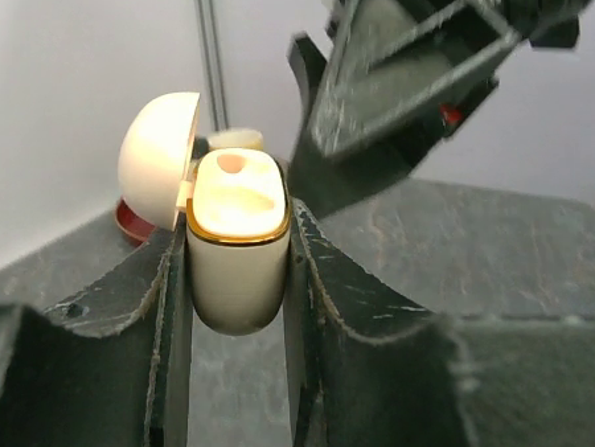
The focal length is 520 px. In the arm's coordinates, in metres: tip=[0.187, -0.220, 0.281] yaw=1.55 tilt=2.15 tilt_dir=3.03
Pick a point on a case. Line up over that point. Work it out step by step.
Case: at (236, 259)
Where the gripper would land: below the picture
Gap right in the picture ≈ 0.000 m
Gap up in the picture ≈ -0.041 m, ignoring height (the point only appears above the landing spot because of the viewpoint)
Picture right, in the arm's axes = (cos(yaw), sin(yaw)) = (cos(1.55), sin(1.55)) = (0.021, 1.000)
Picture up, in the arm's axes = (-sin(yaw), cos(yaw)) = (-1.000, 0.021)
Move = gap right × picture right + gap up × picture up = 0.000 × (0.021, 1.000) + (-0.041) × (-1.000, 0.021) = (0.041, -0.001) m
Goal = tip + move = (0.187, -0.220) + (0.041, -0.001) = (0.228, -0.221) m
Distance to move = √(0.041² + (-0.001)²) = 0.041 m
Already lined up (within 0.02 m)? 0.041 ≥ 0.02, so no
